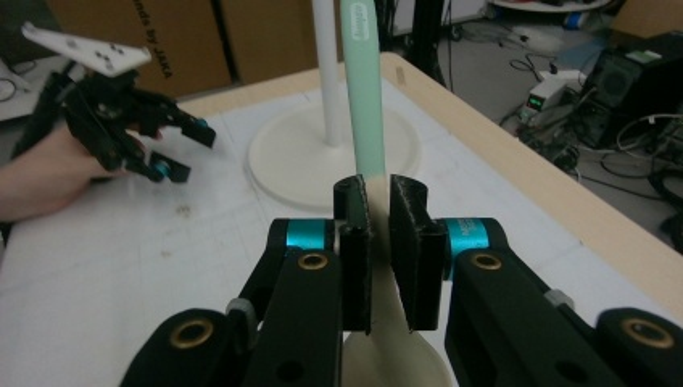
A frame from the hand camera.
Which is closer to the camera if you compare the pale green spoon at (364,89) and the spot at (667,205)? The pale green spoon at (364,89)
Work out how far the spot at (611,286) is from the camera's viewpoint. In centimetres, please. 29.4 centimetres
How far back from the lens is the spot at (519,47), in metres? 2.100 metres
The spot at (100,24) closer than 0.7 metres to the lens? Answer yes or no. No
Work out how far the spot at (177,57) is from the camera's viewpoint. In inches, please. 66.8 inches
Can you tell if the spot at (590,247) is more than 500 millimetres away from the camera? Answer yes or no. No
